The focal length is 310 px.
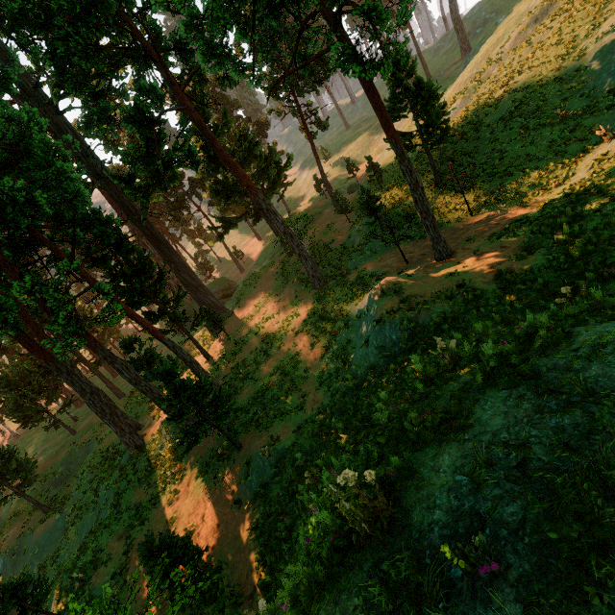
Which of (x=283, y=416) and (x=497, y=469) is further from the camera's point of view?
(x=283, y=416)

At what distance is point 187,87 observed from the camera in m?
27.8

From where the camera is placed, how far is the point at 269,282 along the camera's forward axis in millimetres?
32875

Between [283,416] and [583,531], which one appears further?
[283,416]

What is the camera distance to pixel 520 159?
1758 centimetres

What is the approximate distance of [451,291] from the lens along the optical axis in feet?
41.0

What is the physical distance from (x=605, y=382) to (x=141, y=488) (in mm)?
21130

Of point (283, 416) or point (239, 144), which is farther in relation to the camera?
point (239, 144)

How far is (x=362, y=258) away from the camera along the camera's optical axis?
23.5 metres

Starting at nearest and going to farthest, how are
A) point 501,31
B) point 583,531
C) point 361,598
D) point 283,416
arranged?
1. point 583,531
2. point 361,598
3. point 283,416
4. point 501,31

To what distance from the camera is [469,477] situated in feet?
9.91

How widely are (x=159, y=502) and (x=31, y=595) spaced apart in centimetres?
515

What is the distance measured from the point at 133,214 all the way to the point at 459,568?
3094cm

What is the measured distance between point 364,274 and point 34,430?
161ft

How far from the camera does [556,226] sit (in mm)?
11633

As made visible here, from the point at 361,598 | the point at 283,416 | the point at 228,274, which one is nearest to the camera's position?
the point at 361,598

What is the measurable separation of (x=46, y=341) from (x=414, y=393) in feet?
50.8

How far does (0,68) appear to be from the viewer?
13828 millimetres

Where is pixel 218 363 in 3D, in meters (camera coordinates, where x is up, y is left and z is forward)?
(-4.63, 7.32, 25.31)

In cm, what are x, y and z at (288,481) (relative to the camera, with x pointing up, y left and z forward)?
(-718, 77, 1266)

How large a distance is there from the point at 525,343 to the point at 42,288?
56.4ft

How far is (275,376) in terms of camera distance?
1958cm

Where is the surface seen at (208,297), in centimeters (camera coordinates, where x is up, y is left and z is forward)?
(101, 995, 3077)
